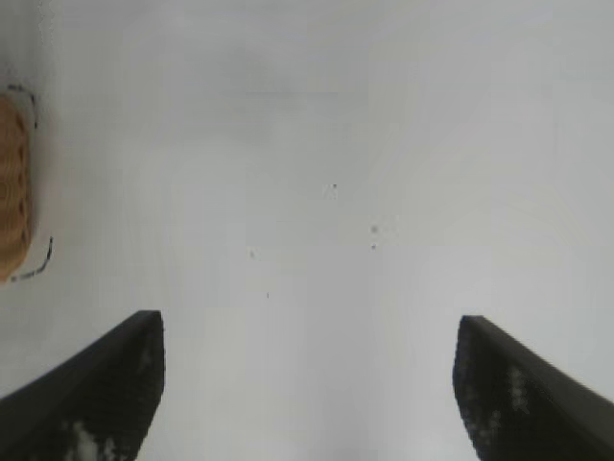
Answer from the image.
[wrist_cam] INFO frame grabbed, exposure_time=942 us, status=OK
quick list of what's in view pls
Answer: pale tabletop with dark specks, brown textured object with dark edging, two dark gripper fingers
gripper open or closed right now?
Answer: The gripper is open.
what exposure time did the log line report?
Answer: The log reports an exposure time of 942 us.
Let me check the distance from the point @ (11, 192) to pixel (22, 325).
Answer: 11.0 centimetres
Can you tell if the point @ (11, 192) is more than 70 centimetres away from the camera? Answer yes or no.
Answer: no
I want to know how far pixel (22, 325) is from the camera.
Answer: 37.3 centimetres
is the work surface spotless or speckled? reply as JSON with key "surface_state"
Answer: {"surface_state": "speckled"}
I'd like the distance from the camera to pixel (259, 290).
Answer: 35.9 centimetres
